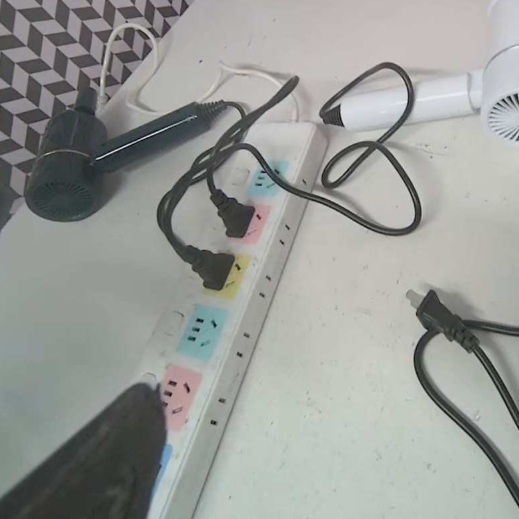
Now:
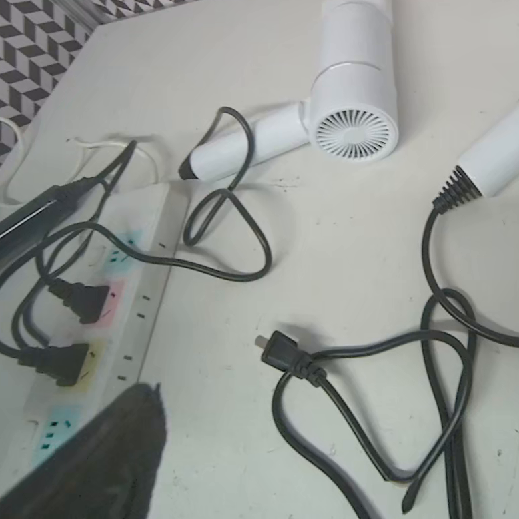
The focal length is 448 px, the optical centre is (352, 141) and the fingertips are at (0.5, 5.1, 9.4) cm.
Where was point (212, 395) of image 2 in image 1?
[349, 332]
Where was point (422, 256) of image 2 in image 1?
out of view
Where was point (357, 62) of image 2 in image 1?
out of view
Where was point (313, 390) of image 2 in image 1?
[463, 354]
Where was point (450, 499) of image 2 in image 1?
out of view
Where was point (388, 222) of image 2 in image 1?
out of view
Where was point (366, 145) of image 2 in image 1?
out of view
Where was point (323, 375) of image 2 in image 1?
[476, 344]
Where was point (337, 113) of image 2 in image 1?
out of view
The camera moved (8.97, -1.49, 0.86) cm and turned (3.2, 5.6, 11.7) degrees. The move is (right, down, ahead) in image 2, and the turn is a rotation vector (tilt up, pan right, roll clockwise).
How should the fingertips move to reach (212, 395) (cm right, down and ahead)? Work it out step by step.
In image 1: (349, 332)
Lens distortion: small
Without the rotation = (349, 332) rotated by (-3.2, -5.6, -11.7) degrees = (347, 363)
Disparity in x = 347 - 212 = 135 px
Pixels from centre = 347 - 352 = -5 px
Depth = (focal length × move right - pixels from centre × move ahead) / disparity = (448 × 8.97 - (-5) × 0.86) / 135 = (4018.56 - (-4.3)) / 135 = 4022.86 / 135 = 29.8 cm
Right of the camera ≈ -9.4 cm
Down from the camera ≈ 15.8 cm
From the fingertips = (right, down, depth) - fingertips = (-9.4, 15.8, 29.8) - (0.5, 5.1, 9.4) = (-9.9, 10.7, 20.4) cm
Would closing now pinch that exact spot? no
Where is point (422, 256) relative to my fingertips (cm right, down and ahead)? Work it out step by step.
In image 1: out of view, so can't triangulate
Estimated depth ≈ 28.1 cm
Right of the camera ≈ 4.4 cm
Down from the camera ≈ 6.7 cm
From the fingertips = (right, down, depth) - fingertips = (4.4, 6.7, 28.1) - (0.5, 5.1, 9.4) = (3.9, 1.6, 18.7) cm
Would closing now pinch that exact spot? no
